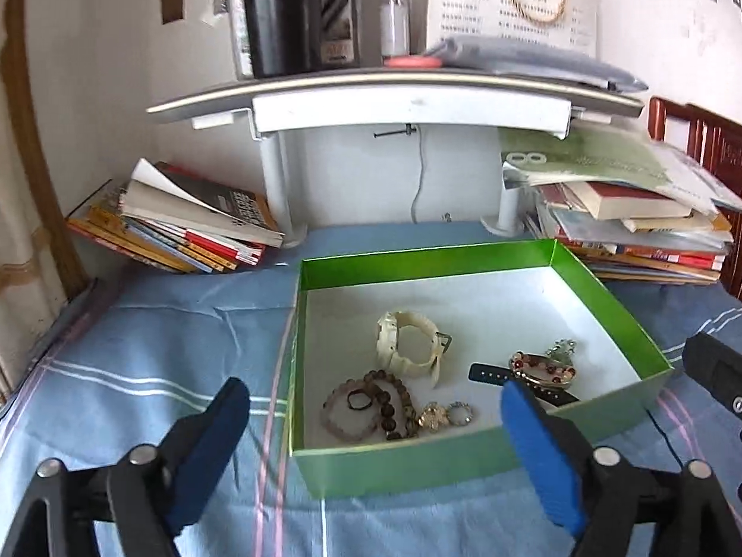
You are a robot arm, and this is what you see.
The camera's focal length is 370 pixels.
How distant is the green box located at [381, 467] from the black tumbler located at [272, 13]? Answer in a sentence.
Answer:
The black tumbler located at [272, 13] and the green box located at [381, 467] sit about 35.1 cm from each other.
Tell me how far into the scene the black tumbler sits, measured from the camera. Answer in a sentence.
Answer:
Along the camera's viewing axis, the black tumbler is 24.0 cm out.
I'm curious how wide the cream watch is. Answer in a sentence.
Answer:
Side to side, the width of the cream watch is about 6.2 cm.
